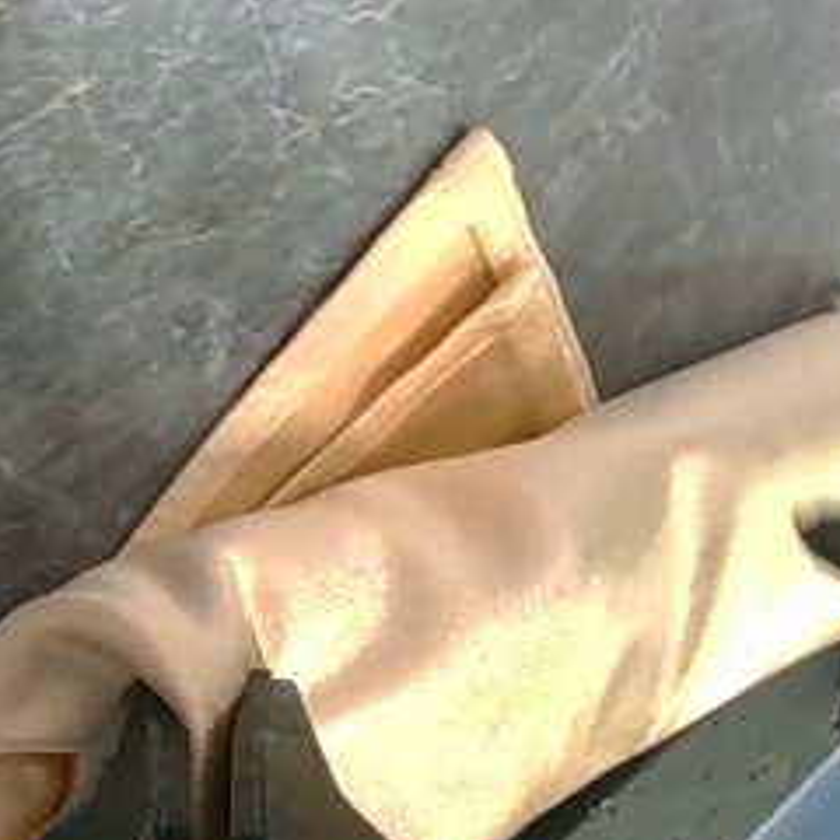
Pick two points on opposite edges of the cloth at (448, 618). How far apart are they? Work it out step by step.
Real size ≈ 5.4 cm
Edge pixels: (400, 471), (518, 827)
Size in the image = √((518 - 400)² + (827 - 471)²) = 375 px
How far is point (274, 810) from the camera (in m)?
0.103
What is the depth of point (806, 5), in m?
0.221
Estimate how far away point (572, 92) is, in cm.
18.7
